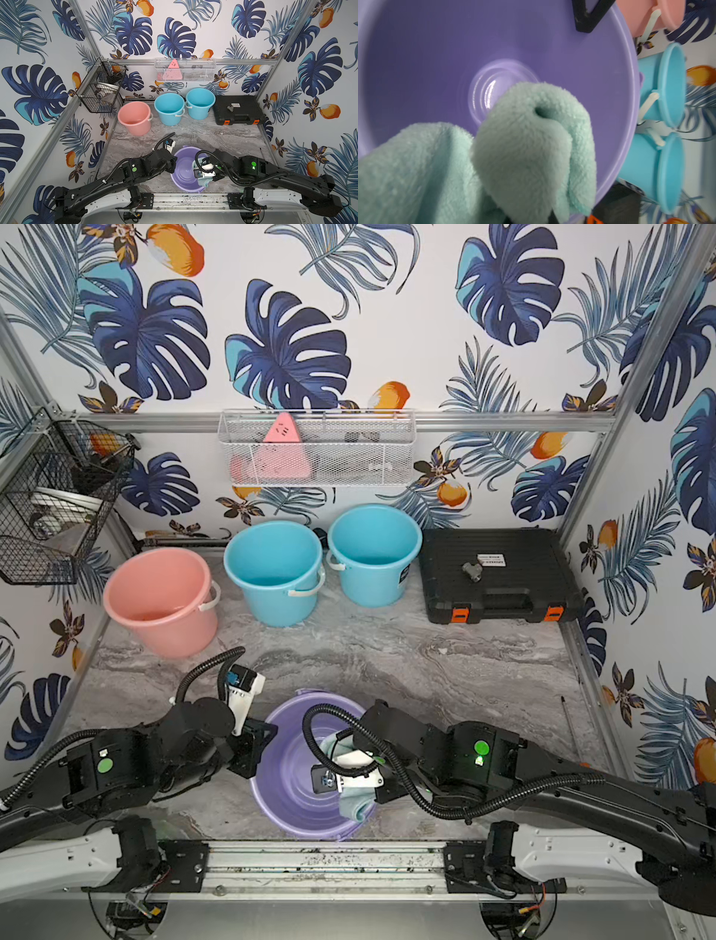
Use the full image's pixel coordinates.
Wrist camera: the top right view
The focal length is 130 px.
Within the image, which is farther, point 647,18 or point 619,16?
point 647,18

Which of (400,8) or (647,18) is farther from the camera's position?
(647,18)

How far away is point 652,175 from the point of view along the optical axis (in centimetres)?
33.7

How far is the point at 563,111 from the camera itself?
6.9cm

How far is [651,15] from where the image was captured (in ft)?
1.040

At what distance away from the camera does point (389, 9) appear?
77 millimetres

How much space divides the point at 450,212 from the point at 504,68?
186mm

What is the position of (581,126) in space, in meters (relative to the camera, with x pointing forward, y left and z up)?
(0.071, -0.028, -0.009)

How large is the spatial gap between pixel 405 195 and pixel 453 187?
0.022m

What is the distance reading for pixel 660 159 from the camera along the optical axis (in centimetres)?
33.8

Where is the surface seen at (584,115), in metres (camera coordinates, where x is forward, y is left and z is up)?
(0.071, -0.030, -0.003)

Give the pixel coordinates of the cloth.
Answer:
[522,155]

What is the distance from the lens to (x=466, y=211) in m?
0.074

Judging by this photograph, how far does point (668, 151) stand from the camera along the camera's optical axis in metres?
0.343

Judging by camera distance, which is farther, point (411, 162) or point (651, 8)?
point (651, 8)

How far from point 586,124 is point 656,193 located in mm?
440

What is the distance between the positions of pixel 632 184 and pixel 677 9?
0.447 meters

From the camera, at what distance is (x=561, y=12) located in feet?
0.446
